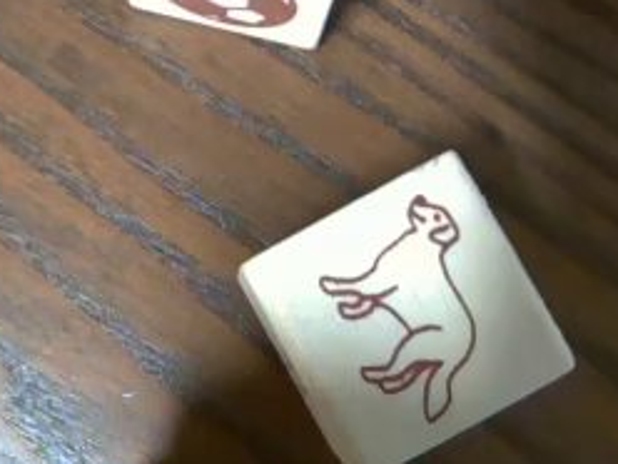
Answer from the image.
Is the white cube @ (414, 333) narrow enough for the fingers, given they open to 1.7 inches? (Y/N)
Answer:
Y
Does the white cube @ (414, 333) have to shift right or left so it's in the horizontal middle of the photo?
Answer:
left
